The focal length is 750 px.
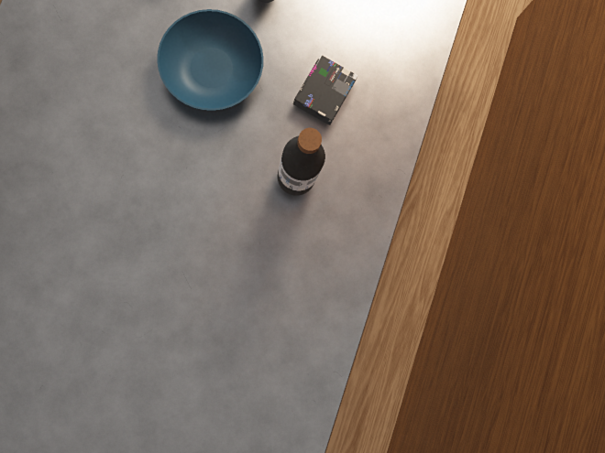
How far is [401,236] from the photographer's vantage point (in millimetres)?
1976

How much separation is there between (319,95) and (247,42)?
0.142 meters

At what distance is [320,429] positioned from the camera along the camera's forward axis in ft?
3.708

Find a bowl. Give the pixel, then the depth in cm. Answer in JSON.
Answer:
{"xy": [210, 59], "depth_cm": 119.3}

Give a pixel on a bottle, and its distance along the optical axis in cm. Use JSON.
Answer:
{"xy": [302, 162], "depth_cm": 100.9}

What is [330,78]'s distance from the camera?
46.46 inches

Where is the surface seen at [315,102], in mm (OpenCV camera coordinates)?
(21, -194, 1173)

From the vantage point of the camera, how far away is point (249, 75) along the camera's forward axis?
1181mm

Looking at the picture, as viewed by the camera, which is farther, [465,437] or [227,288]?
[465,437]

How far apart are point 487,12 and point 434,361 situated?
39.18 inches

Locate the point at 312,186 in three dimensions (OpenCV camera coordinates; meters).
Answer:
(0.015, -0.062, 1.154)

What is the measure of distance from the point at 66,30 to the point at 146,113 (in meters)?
0.183

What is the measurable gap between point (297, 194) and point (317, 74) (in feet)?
0.629

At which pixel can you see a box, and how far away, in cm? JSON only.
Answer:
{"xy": [324, 90], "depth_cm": 117.6}

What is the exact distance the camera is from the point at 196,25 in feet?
3.872

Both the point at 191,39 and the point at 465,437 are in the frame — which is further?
the point at 465,437

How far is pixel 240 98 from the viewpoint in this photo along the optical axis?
1157 millimetres

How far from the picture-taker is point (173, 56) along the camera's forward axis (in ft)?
3.861

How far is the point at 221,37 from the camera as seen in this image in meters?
1.194
